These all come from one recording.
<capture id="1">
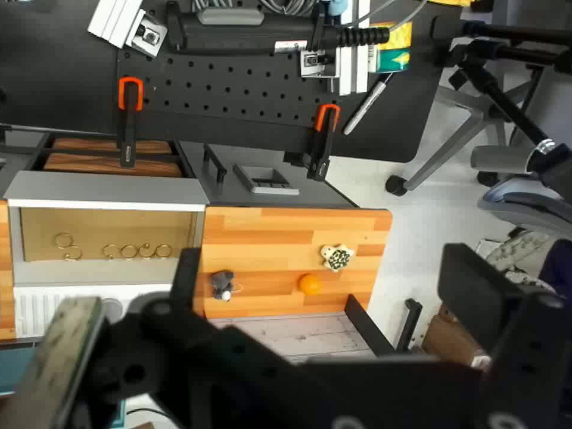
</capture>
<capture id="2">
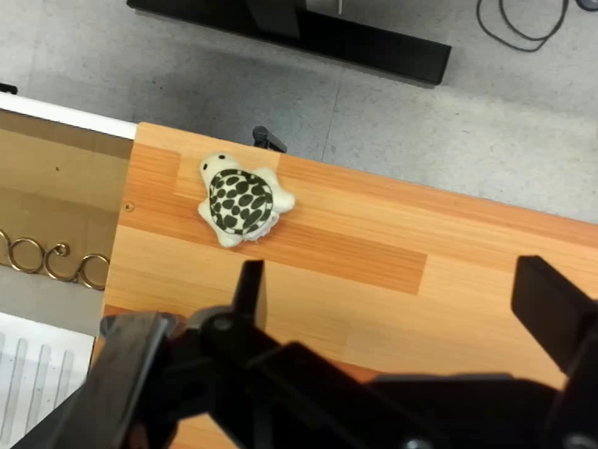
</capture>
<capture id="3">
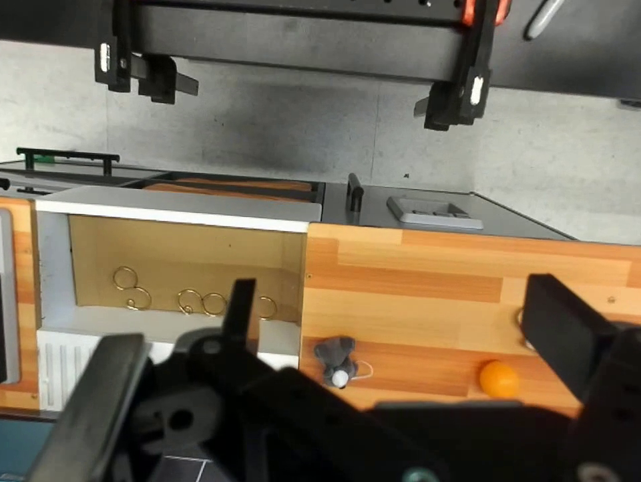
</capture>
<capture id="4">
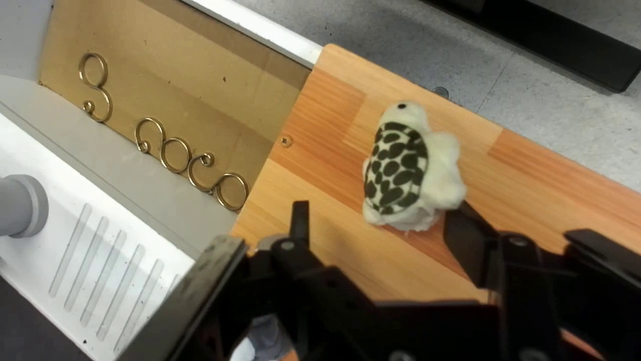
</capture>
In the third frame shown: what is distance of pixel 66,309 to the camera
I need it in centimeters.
66.9 cm.
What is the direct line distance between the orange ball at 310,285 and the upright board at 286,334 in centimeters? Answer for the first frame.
12.0 cm.
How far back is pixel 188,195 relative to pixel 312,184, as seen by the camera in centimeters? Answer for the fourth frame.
10.8 cm.
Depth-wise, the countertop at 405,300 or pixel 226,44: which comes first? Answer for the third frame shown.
Pixel 226,44.
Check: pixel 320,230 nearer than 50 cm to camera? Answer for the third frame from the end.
Yes.
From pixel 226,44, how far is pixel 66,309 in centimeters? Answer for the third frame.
46.0 cm.
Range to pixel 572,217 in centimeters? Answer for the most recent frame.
19.1 cm.
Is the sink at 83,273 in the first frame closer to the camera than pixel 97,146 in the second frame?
No.
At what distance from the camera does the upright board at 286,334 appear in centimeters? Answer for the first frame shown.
93.4 cm.
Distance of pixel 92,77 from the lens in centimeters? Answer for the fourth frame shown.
38.9 cm.
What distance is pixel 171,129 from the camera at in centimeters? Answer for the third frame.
113.9 cm.
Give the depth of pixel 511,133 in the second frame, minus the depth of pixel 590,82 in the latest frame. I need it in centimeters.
21.1 cm.
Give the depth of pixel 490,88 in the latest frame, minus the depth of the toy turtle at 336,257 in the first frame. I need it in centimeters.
-17.8 cm.
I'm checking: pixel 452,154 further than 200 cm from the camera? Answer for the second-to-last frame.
No.
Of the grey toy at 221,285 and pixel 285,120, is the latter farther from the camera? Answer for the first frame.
No.
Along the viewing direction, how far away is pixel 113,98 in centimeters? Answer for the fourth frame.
38.5 cm.
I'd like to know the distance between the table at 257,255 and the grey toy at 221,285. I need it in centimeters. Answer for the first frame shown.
9.1 cm.
